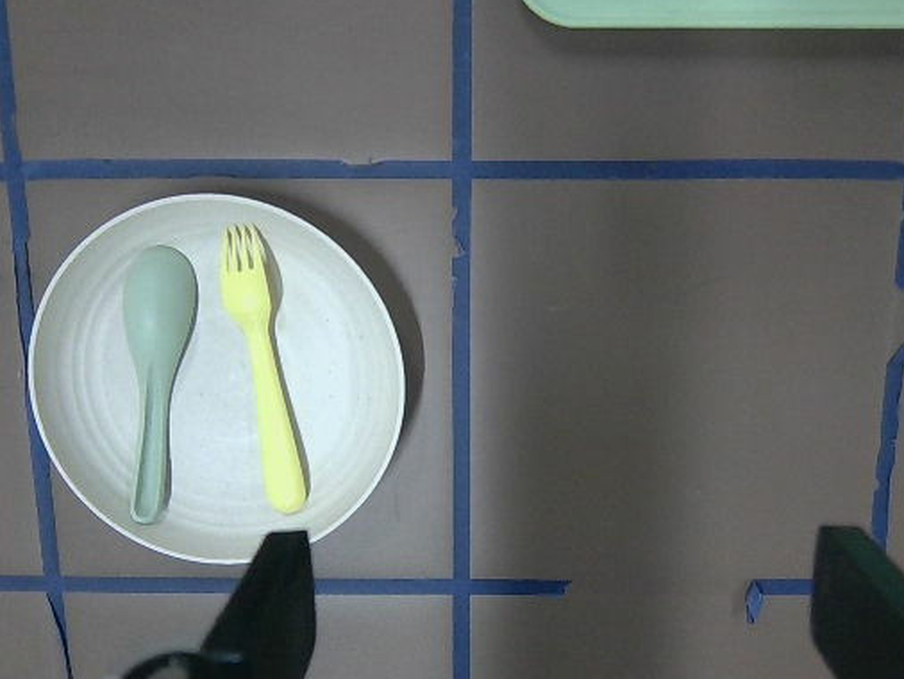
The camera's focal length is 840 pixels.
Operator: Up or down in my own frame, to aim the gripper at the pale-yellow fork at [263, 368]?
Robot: down
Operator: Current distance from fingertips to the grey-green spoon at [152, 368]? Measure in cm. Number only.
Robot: 35.1
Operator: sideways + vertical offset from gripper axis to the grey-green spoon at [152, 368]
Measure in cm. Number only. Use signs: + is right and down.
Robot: [-20.5, 3.3]
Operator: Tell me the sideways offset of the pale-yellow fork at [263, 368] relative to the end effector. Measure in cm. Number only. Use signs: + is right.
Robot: -14.5
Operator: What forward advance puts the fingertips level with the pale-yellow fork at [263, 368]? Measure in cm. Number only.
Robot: 28.6
